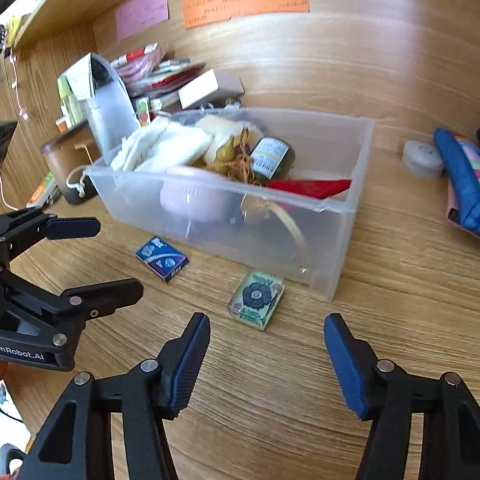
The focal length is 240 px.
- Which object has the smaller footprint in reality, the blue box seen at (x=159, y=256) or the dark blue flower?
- The dark blue flower
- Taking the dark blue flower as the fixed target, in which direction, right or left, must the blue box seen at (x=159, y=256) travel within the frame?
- Right
